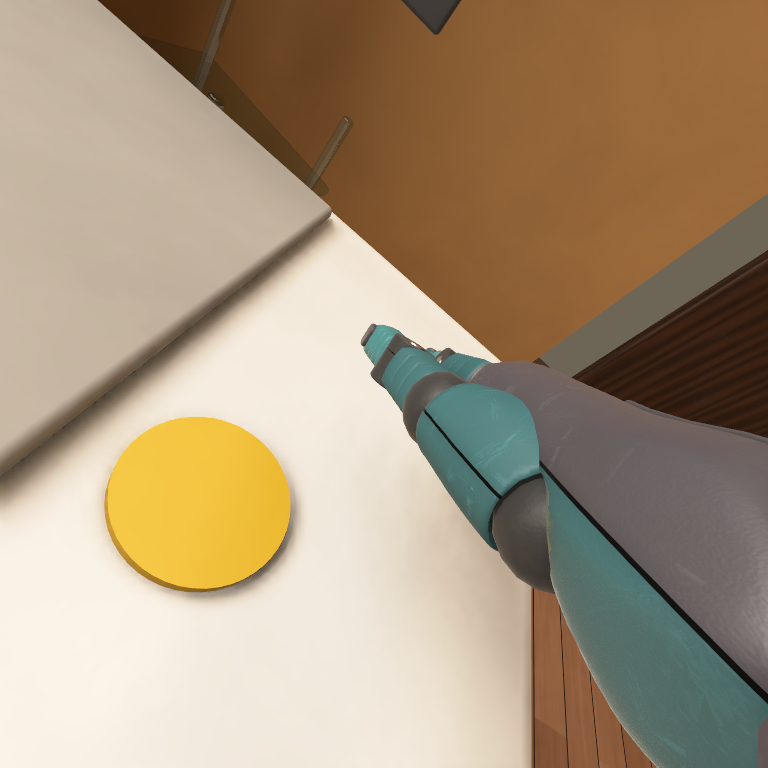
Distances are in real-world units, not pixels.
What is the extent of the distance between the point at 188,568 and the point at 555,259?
1421 mm

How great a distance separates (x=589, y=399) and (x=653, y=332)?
152.8cm

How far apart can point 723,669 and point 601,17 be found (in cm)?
139.8

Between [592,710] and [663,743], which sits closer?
[663,743]

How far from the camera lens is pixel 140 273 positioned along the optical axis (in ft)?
0.655

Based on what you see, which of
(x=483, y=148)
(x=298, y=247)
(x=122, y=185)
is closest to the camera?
(x=122, y=185)

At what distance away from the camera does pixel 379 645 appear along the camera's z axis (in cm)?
18.3

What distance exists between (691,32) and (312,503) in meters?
1.377

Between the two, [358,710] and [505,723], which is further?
[505,723]

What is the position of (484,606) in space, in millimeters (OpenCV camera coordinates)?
(52, 116, 230)

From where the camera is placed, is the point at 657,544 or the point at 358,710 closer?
the point at 657,544

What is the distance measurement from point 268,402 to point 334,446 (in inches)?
1.59

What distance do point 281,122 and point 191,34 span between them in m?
0.327

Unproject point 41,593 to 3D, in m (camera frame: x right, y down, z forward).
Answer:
(-0.100, 0.061, 0.128)

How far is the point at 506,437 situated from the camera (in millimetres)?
88

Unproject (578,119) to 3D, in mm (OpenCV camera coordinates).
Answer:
(505, -687, 1146)

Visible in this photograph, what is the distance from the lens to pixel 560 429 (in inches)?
3.23

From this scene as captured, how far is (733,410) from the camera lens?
145.6 cm

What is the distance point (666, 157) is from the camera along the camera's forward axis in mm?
1144

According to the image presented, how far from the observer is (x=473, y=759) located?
0.592 ft

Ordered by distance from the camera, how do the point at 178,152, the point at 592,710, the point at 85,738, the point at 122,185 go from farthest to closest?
the point at 592,710, the point at 178,152, the point at 122,185, the point at 85,738

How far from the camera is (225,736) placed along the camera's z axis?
13.6 centimetres

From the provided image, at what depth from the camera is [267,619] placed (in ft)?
0.531
